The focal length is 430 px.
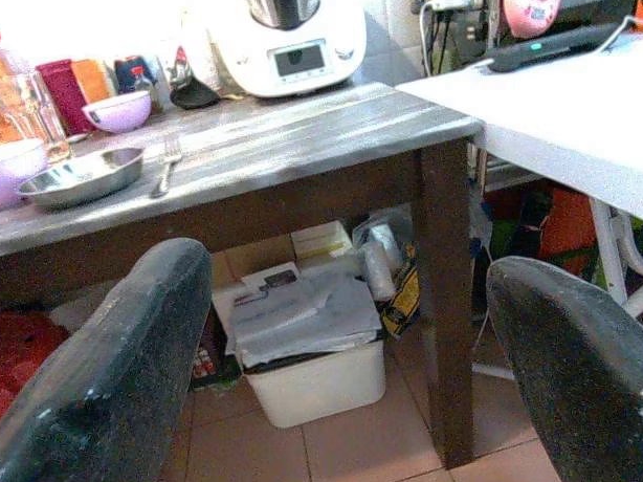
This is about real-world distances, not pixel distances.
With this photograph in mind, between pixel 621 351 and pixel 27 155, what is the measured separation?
65.5cm

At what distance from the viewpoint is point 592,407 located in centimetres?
6.5

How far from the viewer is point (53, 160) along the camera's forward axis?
729mm

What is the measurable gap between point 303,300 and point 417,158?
0.561 m

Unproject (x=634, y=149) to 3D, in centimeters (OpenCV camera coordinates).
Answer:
(25.0, -7.3, 33.7)

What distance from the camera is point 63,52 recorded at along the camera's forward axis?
0.989 meters

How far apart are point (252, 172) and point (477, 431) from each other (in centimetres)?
77.4

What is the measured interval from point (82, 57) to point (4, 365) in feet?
2.114

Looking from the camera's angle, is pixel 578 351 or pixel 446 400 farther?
pixel 446 400

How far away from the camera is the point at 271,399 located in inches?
37.67

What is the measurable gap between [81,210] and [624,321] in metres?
0.529

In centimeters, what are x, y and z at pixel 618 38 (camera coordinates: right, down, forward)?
(52.7, -36.0, 74.9)

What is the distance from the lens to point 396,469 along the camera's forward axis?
0.880 m

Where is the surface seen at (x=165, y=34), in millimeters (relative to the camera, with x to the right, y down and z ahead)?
(-369, -492, 1007)

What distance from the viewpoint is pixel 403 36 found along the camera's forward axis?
43.64 inches

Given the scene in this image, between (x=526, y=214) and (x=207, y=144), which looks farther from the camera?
(x=526, y=214)

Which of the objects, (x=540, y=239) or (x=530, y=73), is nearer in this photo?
(x=530, y=73)

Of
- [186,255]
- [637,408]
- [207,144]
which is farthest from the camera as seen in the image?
[207,144]

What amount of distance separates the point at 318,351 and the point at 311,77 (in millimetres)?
554

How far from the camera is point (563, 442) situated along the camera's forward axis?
74 millimetres

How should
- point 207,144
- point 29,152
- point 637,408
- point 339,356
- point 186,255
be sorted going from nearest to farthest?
point 637,408
point 186,255
point 29,152
point 207,144
point 339,356

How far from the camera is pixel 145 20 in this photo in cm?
99.2

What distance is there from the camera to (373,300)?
1.051m
